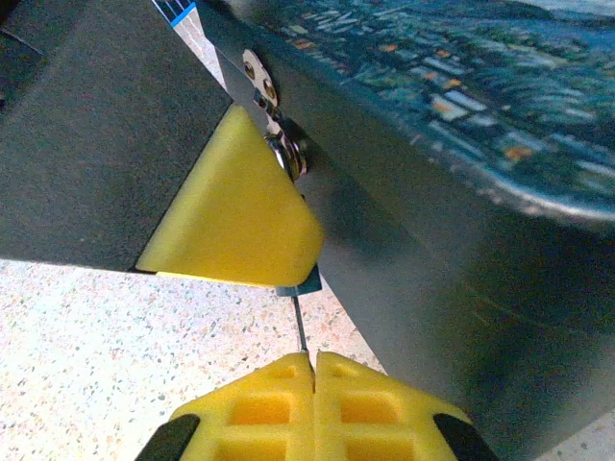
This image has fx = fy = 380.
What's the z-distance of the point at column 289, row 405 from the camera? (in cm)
7.0 centimeters
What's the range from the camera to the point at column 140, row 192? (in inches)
2.6 inches
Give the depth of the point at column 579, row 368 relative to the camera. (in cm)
6.0 centimeters
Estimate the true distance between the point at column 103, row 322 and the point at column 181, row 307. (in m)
0.066 meters
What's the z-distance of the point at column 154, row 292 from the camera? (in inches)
9.2 inches
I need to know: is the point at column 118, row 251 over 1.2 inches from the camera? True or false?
true
